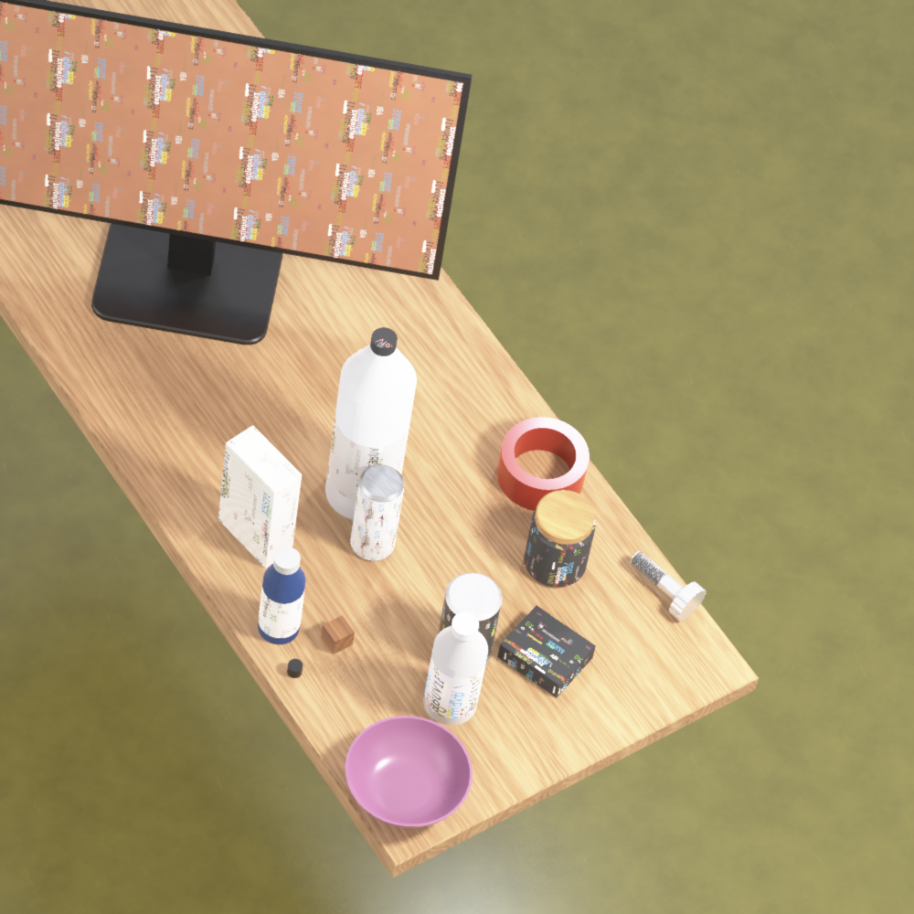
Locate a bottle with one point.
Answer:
[456,672]

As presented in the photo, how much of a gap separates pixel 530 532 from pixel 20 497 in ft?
3.91

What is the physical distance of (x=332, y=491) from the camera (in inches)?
187.32

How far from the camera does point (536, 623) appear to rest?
4680 mm

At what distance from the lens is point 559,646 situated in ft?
15.30

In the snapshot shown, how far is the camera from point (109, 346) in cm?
488.1

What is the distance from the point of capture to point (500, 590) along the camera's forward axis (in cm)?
459.3

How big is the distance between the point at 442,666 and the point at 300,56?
721 mm

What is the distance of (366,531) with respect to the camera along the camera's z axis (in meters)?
4.69

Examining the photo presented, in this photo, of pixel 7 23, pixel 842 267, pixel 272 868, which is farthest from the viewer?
pixel 842 267

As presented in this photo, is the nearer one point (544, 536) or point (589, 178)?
point (544, 536)

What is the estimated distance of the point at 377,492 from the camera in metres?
4.64

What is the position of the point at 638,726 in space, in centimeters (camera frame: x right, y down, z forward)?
(21.2, 31.5, 464.7)

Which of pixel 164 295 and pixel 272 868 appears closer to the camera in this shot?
pixel 164 295

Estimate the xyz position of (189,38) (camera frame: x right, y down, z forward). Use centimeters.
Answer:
(-30.8, -48.1, 457.5)

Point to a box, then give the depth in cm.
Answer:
[259, 495], 462.5 cm

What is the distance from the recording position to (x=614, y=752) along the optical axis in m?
4.62

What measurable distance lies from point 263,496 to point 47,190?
511 mm

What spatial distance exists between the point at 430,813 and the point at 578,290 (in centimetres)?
159.3
